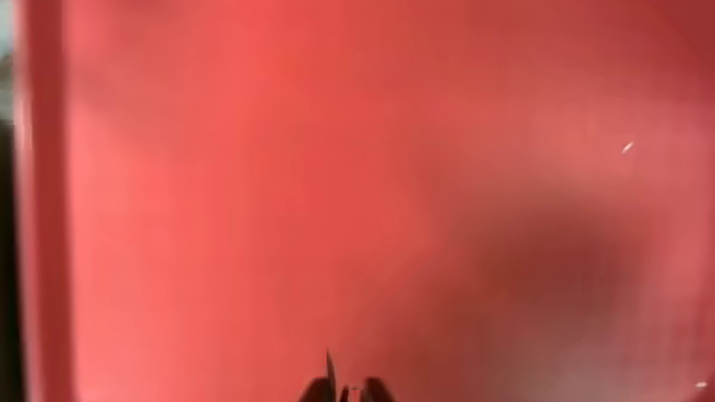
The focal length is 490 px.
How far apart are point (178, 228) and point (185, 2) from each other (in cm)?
10.2

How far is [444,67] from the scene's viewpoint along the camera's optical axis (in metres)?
0.25

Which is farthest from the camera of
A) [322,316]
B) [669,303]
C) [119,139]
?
[669,303]

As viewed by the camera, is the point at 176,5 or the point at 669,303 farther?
the point at 669,303

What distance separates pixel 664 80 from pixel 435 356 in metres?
0.20

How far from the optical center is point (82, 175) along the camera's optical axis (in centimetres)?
21.6

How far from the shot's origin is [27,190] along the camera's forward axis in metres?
0.20

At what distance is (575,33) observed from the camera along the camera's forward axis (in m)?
0.26

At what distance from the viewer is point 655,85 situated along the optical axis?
0.28 meters

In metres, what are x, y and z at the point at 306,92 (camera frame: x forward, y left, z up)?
(0.236, 0.024, 0.051)

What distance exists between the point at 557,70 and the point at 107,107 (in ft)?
0.73

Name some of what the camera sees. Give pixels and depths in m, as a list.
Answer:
- red tray (395,182): 0.250 m

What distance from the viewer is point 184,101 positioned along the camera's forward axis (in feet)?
0.73

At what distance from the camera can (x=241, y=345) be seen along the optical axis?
239mm

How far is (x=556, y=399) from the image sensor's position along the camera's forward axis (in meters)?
0.28

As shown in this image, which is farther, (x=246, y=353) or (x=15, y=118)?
(x=246, y=353)

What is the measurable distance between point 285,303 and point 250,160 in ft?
0.24

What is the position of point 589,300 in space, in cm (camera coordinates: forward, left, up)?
(28.2, -13.5, -5.8)
